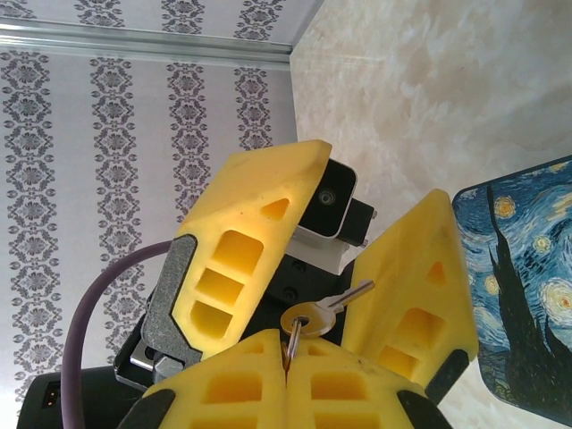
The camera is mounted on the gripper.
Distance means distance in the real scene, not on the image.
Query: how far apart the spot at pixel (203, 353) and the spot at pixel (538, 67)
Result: Approximately 28.6 cm.
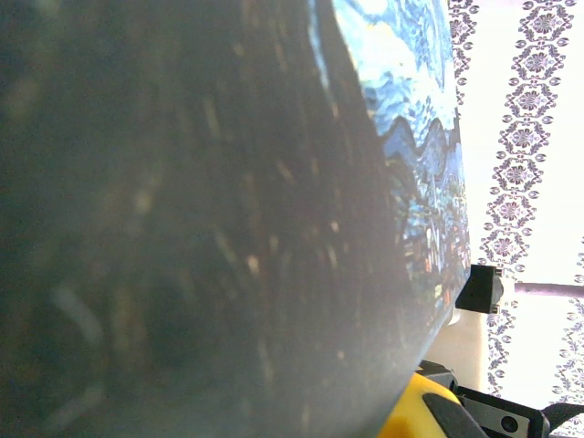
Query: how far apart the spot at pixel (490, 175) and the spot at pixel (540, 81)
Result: Approximately 16.2 cm.
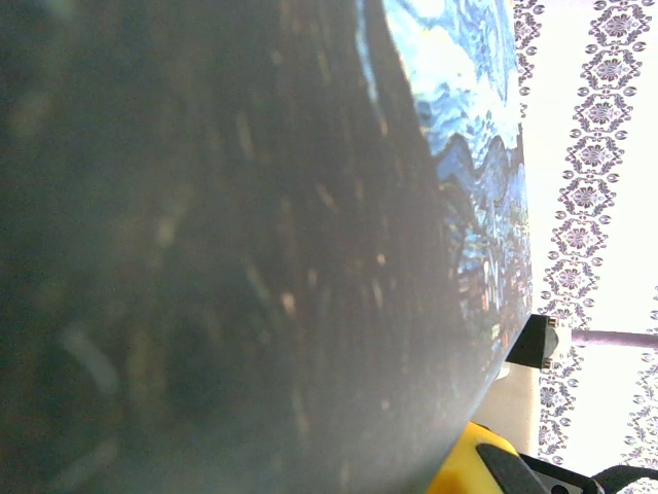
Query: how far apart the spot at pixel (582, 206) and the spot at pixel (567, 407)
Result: Approximately 29.2 cm.
